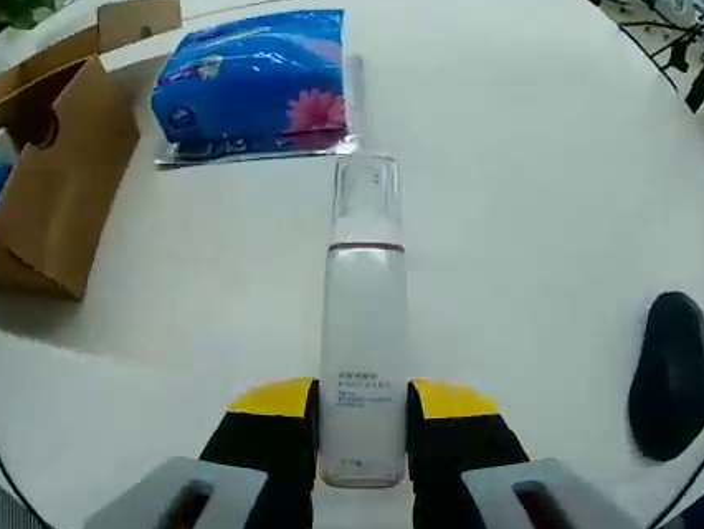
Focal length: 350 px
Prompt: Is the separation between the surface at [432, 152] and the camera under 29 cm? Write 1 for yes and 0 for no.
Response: 1

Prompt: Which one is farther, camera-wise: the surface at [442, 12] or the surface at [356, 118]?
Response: The surface at [442, 12]

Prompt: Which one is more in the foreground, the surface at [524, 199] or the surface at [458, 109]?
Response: The surface at [524, 199]

